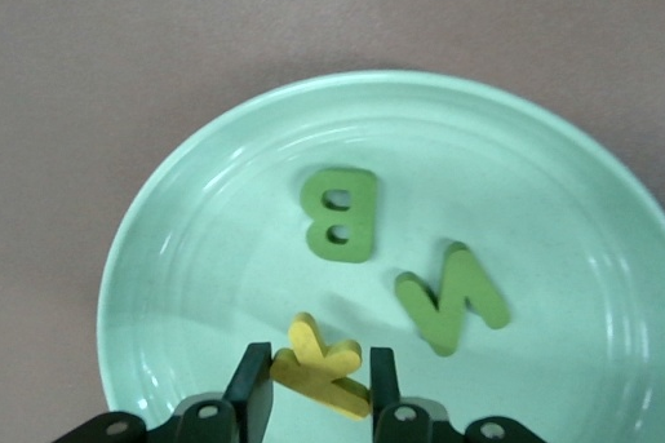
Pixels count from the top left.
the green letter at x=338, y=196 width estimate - 2.2 cm.
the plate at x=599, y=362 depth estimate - 17.3 cm.
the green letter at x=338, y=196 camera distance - 17.2 cm.
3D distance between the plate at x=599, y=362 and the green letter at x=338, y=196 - 10.7 cm.
